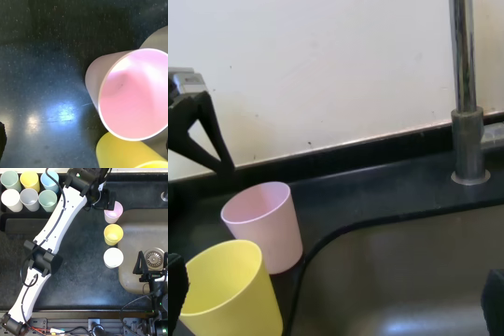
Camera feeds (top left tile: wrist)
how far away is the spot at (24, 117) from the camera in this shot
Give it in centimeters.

I'd say 19.4 centimeters.

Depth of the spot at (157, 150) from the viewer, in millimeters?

Maybe 275 millimeters.

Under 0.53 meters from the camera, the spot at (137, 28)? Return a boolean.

True

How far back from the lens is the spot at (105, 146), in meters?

The camera is 0.218 meters from the spot at (105, 146).

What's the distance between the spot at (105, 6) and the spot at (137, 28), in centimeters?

I get 5.2 centimeters.

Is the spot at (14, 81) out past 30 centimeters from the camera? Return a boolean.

False

